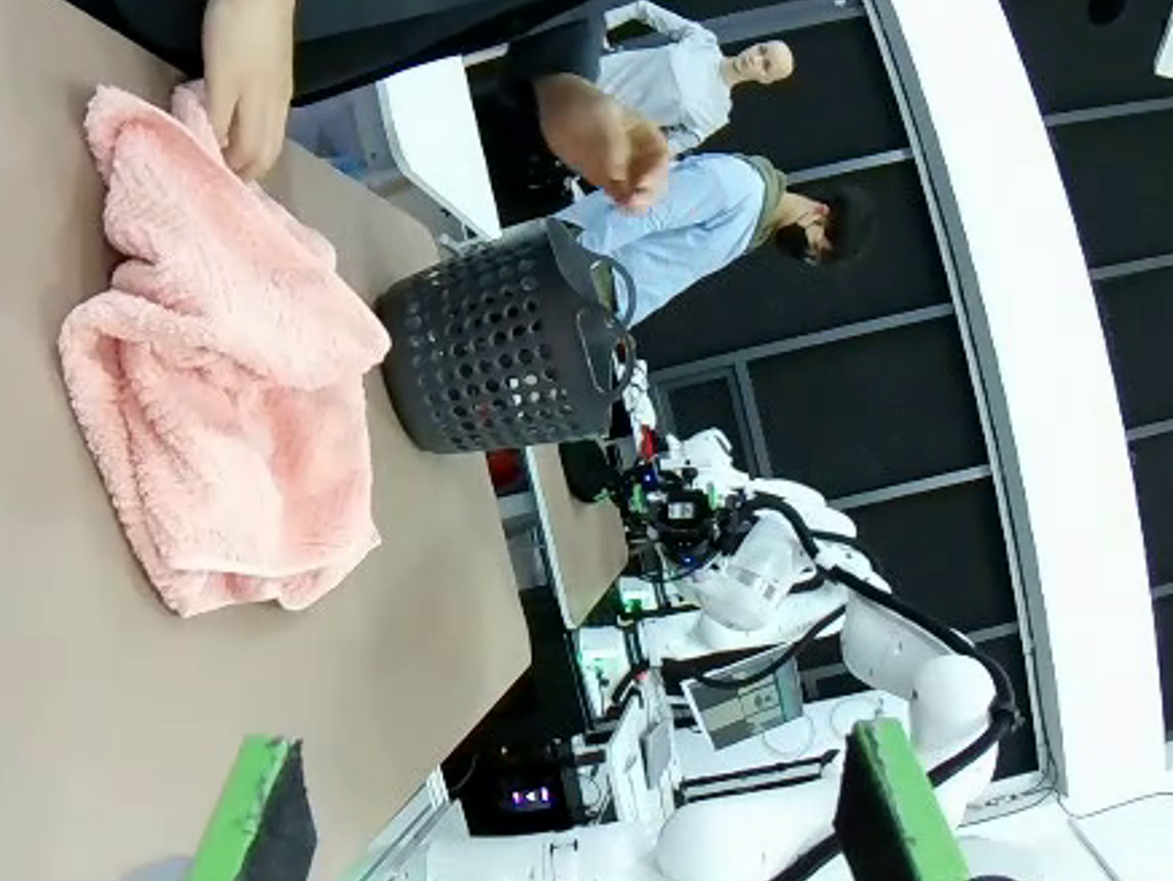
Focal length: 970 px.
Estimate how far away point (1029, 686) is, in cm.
481.0
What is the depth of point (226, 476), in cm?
55.9
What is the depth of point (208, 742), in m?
0.52
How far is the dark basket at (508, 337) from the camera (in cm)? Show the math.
True size ≈ 21.1 cm
Edges: (501, 241), (518, 447)
Size in pixels = √((518 − 501)² + (447 − 241)²) = 207 px
Distance from the camera = focal length × true size ÷ size in pixels = 970 × 21.1 ÷ 207 = 98.9 cm
